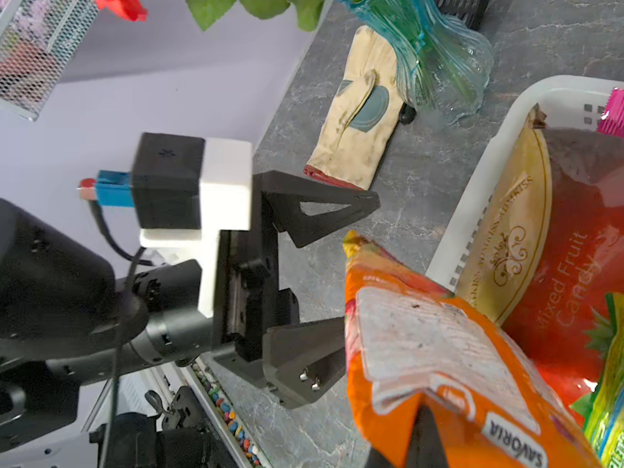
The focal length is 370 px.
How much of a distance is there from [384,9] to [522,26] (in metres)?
0.212

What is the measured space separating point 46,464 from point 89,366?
31.9 centimetres

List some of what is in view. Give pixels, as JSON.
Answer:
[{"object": "orange candy bag", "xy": [470, 385]}]

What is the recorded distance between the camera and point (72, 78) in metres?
0.600

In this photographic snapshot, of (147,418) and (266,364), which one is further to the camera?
(147,418)

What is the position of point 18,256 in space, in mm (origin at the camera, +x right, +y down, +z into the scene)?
(-121, 8, 195)

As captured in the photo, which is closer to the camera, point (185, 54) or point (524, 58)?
point (524, 58)

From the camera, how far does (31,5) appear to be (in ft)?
1.467

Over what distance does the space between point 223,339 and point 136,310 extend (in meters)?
0.052

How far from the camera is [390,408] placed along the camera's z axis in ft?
0.260

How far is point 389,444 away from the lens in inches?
2.90

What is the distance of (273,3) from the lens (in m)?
0.247

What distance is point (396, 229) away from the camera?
0.446 metres

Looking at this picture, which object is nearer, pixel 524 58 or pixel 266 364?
pixel 266 364

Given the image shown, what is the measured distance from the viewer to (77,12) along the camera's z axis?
1.503 ft

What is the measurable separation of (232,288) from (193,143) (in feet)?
0.265

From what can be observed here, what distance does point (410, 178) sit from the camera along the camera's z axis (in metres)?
0.449

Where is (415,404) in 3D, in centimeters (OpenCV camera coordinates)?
(2.3, 3.6, 8.1)
